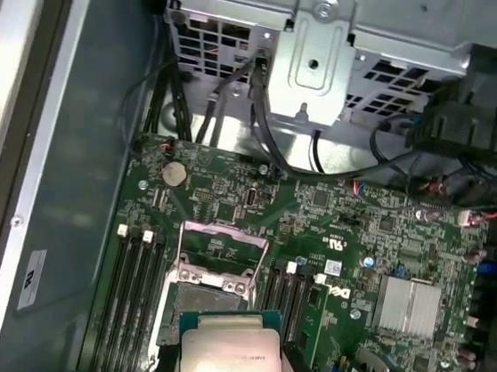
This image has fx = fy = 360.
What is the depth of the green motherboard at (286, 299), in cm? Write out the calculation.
Real span: about 30.1 cm
Opposite edges: (104, 258), (463, 340)
Apparent span = sqrt((463 - 104)^2 + (340 - 258)^2) = 368 px
Depth = focal length * real span / apparent span = 360 * 30.1 / 368 = 29.4 cm
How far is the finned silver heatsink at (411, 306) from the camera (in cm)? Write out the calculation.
Real span: about 4.5 cm
Opposite edges: (378, 300), (436, 312)
Apparent span = sqrt((436 - 378)^2 + (312 - 300)^2) = 59 px
Depth = focal length * real span / apparent span = 360 * 4.5 / 59 = 27.5 cm
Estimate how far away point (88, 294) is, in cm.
27.8
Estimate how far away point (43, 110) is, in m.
0.15
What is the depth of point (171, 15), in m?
0.23
